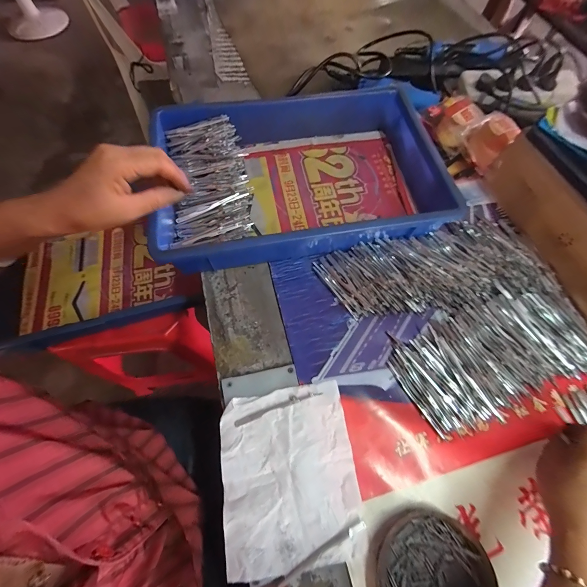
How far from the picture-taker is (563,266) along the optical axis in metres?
0.41

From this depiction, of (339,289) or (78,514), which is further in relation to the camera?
(339,289)

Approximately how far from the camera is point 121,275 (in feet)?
1.99

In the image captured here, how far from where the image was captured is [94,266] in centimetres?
61.3

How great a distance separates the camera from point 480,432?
0.35m

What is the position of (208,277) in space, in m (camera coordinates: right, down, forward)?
(-0.128, -0.025, 0.420)

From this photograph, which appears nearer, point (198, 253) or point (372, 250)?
point (198, 253)

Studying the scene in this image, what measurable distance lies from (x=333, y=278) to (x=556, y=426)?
0.34 meters

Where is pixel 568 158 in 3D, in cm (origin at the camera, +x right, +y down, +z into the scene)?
(36.9, -18.1, 37.4)

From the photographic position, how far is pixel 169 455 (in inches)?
14.90

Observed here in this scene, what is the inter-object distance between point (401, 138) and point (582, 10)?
4.117 ft

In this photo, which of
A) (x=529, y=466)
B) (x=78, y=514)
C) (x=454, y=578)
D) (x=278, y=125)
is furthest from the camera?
(x=278, y=125)

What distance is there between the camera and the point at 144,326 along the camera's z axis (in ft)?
1.84

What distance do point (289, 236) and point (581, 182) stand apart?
1.295ft

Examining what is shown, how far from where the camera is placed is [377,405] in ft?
1.16

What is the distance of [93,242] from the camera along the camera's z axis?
2.109 feet

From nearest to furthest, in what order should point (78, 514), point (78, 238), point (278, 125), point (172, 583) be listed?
point (78, 514), point (172, 583), point (278, 125), point (78, 238)

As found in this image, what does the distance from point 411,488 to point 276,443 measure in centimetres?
16.3

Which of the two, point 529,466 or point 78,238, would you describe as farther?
point 78,238

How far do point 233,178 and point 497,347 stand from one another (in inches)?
17.64

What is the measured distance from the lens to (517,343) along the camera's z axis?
1.176 feet

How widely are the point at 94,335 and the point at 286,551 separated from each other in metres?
0.50

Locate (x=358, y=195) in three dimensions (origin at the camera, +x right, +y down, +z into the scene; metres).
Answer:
(0.113, -0.170, 0.484)
